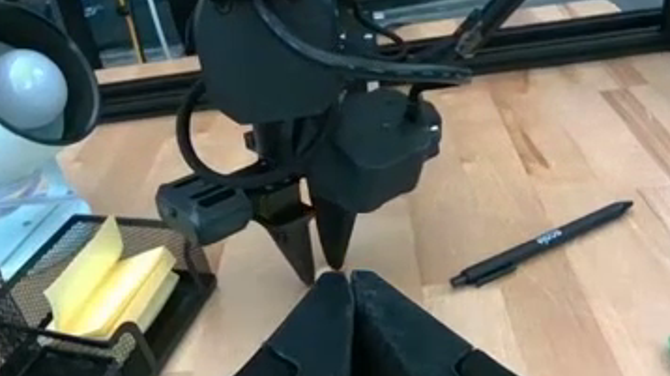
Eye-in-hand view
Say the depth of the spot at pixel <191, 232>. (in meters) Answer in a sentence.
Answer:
The camera is separated from the spot at pixel <191, 232> by 0.311 m.
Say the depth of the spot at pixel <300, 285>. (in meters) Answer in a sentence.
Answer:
The camera is separated from the spot at pixel <300, 285> by 0.409 m.
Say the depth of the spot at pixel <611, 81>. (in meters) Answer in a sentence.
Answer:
The camera is separated from the spot at pixel <611, 81> by 0.589 m.
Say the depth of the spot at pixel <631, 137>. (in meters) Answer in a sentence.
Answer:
The camera is separated from the spot at pixel <631, 137> by 0.505 m.
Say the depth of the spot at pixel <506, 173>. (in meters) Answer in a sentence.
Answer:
The camera is separated from the spot at pixel <506, 173> by 0.485 m.
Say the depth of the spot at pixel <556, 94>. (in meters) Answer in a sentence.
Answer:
The camera is separated from the spot at pixel <556, 94> by 0.582 m.
